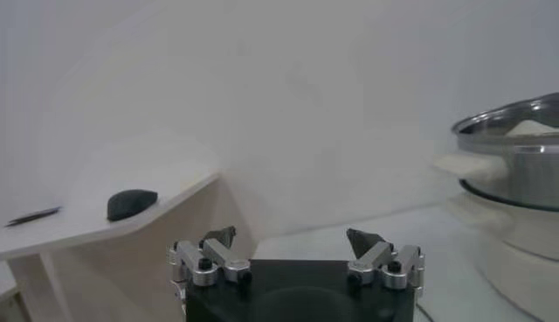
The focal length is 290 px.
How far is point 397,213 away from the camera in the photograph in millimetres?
693

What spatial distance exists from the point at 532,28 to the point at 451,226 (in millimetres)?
444

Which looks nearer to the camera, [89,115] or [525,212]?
[525,212]

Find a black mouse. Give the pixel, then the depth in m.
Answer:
(131, 203), 0.479 m

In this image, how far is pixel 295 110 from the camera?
68.5 centimetres

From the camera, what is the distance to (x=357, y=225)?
690 mm

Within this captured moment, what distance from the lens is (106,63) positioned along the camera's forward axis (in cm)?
72.8

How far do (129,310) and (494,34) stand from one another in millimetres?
1212

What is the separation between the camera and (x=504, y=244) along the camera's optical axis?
315 mm

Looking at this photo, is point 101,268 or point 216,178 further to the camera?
point 101,268

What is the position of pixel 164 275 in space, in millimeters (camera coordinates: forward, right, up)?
(850, -341, -323)

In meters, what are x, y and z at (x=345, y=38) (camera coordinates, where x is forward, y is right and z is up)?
(0.636, 0.146, 0.282)

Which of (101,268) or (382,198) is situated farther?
(101,268)

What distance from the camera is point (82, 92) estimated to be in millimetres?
755

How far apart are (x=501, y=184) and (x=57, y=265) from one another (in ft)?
3.765

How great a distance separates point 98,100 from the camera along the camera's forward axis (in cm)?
75.4

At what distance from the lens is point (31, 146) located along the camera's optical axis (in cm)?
81.4

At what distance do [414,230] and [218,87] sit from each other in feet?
1.780
